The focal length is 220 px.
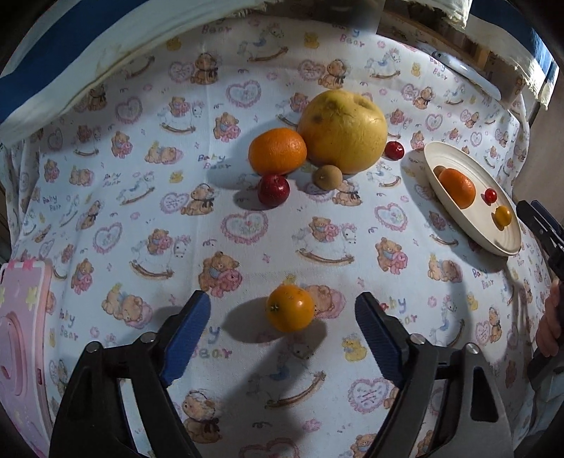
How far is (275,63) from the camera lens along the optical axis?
0.533 ft

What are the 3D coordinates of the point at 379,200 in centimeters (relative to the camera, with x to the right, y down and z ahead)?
(9.5, -3.3, 19.2)

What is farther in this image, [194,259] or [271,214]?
[271,214]

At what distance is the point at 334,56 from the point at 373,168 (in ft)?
0.435

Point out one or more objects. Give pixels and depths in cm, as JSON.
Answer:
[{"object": "mandarin", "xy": [276, 150], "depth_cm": 16.3}, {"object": "small orange tomato", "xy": [289, 308], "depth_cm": 10.9}, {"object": "small red fruit", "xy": [273, 191], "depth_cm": 16.6}, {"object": "big yellow apple", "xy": [343, 132], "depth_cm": 15.9}, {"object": "bear-print cloth", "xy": [246, 247], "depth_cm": 15.6}]

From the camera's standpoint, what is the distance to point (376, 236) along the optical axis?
0.168m

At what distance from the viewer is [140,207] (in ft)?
0.560

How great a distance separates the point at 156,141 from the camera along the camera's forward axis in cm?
20.1

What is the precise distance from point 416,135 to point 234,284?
1.012ft

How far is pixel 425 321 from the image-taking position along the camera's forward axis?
0.128 meters

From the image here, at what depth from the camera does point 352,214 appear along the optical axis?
0.179 m

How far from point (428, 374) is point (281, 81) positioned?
24.9cm

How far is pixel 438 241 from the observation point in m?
0.170

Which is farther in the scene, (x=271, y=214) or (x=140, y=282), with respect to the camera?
(x=271, y=214)

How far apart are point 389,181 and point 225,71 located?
20.7cm

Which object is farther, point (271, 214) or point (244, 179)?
point (244, 179)

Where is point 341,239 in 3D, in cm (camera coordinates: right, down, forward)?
(4.7, 0.4, 16.4)

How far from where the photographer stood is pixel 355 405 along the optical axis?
3.82 inches
